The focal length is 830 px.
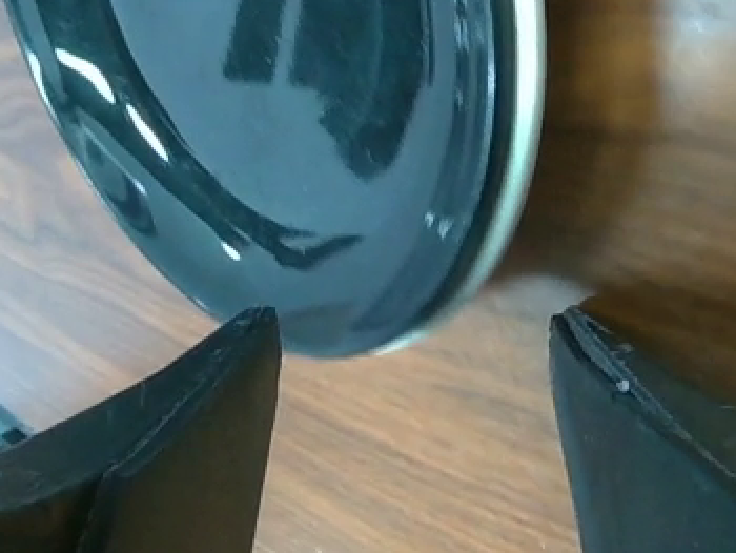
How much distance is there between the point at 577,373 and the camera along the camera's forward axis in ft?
0.420

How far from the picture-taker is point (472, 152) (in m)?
0.119

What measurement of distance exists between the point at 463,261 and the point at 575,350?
0.022 meters

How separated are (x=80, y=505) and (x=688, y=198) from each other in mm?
92

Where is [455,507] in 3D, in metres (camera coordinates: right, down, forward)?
(0.021, 0.056, 0.204)

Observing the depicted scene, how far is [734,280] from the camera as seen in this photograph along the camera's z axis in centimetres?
12.0

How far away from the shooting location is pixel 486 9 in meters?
0.106

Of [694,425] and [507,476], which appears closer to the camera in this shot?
[694,425]

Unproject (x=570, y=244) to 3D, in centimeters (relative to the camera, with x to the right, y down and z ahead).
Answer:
(3.5, -0.5, 14.0)

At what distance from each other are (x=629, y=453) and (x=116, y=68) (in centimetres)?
15.5

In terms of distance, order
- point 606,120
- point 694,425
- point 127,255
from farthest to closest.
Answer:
point 127,255 → point 606,120 → point 694,425

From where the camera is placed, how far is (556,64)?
4.98 inches

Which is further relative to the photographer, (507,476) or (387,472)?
(387,472)

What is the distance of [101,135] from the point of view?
0.681 feet

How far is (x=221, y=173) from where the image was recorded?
0.619ft

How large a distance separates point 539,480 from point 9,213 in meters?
0.278

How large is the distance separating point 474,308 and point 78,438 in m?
0.092

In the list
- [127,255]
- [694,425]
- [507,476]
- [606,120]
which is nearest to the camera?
[694,425]

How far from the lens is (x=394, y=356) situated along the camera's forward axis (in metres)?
0.195

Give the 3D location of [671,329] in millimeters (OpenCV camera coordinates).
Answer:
(49, 9, 132)

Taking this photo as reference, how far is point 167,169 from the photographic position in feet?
0.656

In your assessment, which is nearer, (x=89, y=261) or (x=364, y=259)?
(x=364, y=259)

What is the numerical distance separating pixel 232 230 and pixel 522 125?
0.305ft
